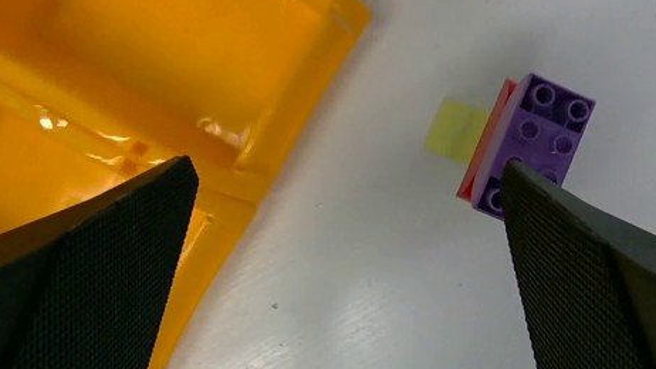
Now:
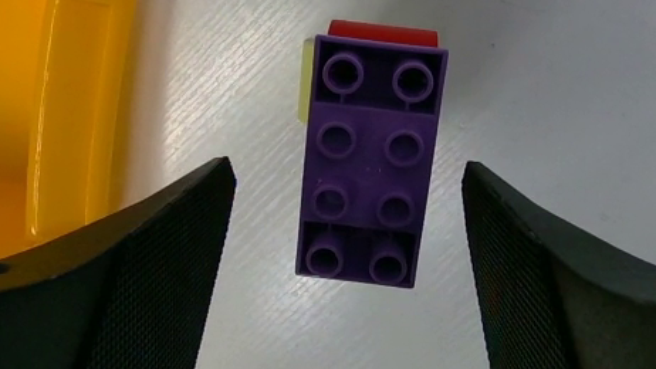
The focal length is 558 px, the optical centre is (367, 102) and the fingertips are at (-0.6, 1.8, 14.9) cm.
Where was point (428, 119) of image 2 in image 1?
[576, 135]
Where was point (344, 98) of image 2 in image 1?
[535, 111]
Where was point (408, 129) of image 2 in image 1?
[568, 136]
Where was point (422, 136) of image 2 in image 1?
[573, 142]
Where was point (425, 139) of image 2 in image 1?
[574, 144]
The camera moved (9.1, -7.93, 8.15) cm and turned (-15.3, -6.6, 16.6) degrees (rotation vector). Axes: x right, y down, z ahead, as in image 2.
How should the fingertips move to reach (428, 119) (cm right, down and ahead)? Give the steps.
In image 1: (576, 135)
Lens distortion: small
Without the rotation = (576, 135) rotated by (15.3, 6.6, -16.6) degrees = (640, -94)
Disparity in y = -94 − 119 = -213 px
Pixels from centre = -94 − 102 = -196 px
Depth = (focal length × move down − pixels from centre × move ahead) / disparity = (558 × (-7.93) − (-196) × 8.15) / (-213) = (-4424.94 − (-1597.4)) / (-213) = -2827.54 / (-213) = 13.3 cm
Right of the camera = (x − centre x) × depth / focal length = (428 − 367) × 13.3 / 558 = 1.5 cm
Down from the camera = (y − centre y) × depth / focal length = (119 − 102) × 13.3 / 558 = 0.4 cm
Offset = (right, down, depth) − fingertips = (1.5, 0.4, 13.3) − (-0.6, 1.8, 14.9) = (2.1, -1.4, -1.6) cm
Between the fingers? no
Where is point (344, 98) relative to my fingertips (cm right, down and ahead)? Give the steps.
In image 1: (535, 111)
Lens distortion: small
Without the rotation = (535, 111) rotated by (15.3, 6.6, -16.6) degrees = (589, -106)
Disparity in x = 589 − 344 = 245 px
Pixels from centre = 589 − 367 = 222 px
Depth = (focal length × move right − pixels from centre × move ahead) / disparity = (558 × 9.1 − 222 × 8.15) / 245 = (5077.8 − 1809.3) / 245 = 3268.5 / 245 = 13.3 cm
Right of the camera = (x − centre x) × depth / focal length = (344 − 367) × 13.3 / 558 = -0.5 cm
Down from the camera = (y − centre y) × depth / focal length = (98 − 102) × 13.3 / 558 = -0.1 cm
Offset = (right, down, depth) − fingertips = (-0.5, -0.1, 13.3) − (-0.6, 1.8, 14.9) = (0.1, -1.9, -1.6) cm
Between the fingers? no
